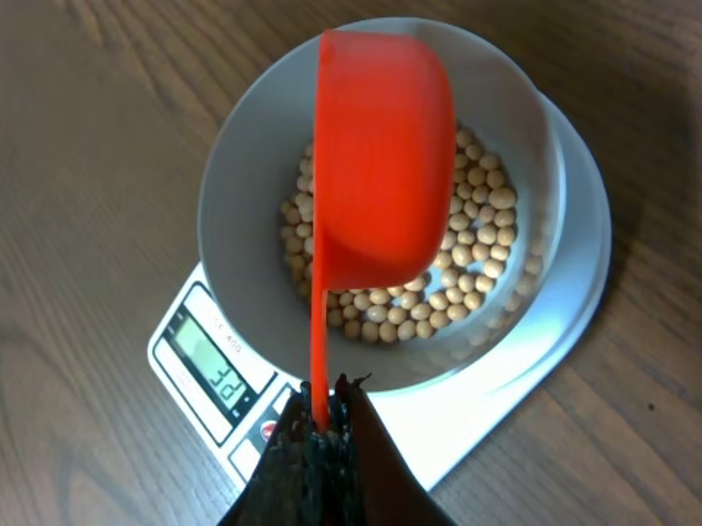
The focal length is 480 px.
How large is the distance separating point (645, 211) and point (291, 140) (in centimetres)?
14.2

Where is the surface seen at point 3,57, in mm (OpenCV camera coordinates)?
(-288, -171, 368)

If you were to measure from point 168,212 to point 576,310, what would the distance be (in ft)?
0.742

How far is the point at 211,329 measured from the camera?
9.35 inches

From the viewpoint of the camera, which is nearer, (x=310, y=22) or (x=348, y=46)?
(x=348, y=46)

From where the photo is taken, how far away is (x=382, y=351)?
17.5cm

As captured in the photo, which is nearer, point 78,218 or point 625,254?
point 625,254

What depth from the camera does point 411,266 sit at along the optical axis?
105 mm

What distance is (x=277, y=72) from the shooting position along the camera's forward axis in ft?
0.538

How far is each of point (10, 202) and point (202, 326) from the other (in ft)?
0.740

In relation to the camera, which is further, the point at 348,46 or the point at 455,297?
the point at 455,297

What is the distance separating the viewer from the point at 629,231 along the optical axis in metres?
0.195

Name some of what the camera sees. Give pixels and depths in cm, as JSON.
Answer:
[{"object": "red scoop", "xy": [385, 161], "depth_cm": 9.8}, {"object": "bowl", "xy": [236, 174], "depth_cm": 17.9}]

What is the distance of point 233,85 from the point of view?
27.6 centimetres

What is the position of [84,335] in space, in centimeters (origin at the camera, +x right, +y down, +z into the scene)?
(-17.5, 4.8, 29.8)

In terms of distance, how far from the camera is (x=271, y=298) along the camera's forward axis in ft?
0.591

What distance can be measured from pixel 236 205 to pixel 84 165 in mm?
202

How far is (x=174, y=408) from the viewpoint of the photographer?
26.5 centimetres
